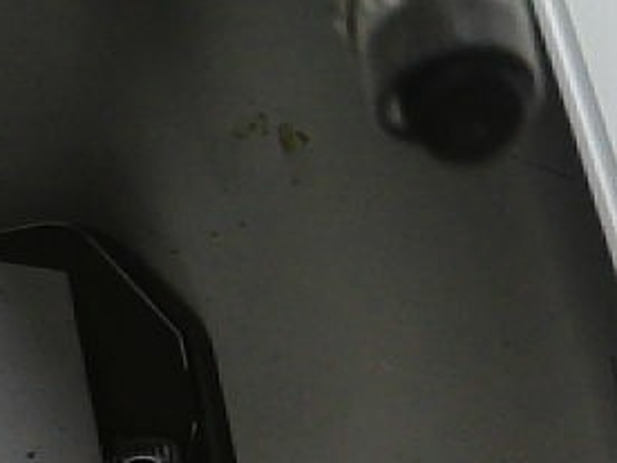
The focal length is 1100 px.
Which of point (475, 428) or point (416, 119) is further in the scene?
point (475, 428)

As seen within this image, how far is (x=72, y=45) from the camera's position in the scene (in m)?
1.182

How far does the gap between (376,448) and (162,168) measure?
0.357m

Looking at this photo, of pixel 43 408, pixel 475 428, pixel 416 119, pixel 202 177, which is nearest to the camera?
pixel 416 119

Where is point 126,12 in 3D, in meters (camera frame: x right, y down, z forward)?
(-0.187, -0.228, 1.195)

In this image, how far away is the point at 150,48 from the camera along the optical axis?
3.887ft

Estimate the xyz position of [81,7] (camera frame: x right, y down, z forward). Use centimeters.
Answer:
(-23.2, -23.1, 119.5)

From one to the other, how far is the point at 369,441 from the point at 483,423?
0.373ft

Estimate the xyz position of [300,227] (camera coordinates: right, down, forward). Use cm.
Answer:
(-0.8, -0.4, 113.3)

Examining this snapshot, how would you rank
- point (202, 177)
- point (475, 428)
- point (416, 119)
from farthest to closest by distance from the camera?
point (202, 177) > point (475, 428) > point (416, 119)

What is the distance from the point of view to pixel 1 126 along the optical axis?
3.784 feet

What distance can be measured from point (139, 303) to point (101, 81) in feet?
0.941

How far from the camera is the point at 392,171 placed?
1.149 m

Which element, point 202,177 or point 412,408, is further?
point 202,177

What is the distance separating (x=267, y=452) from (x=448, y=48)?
0.977 meters

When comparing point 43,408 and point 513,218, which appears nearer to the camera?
point 43,408

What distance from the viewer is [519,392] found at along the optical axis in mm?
1077

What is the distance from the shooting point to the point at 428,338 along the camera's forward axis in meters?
1.095

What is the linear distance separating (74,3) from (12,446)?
22.94 inches

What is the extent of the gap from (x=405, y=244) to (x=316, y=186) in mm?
111

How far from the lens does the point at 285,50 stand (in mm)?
1187

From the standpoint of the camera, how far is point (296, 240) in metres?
1.129

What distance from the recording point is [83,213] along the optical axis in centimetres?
113.2
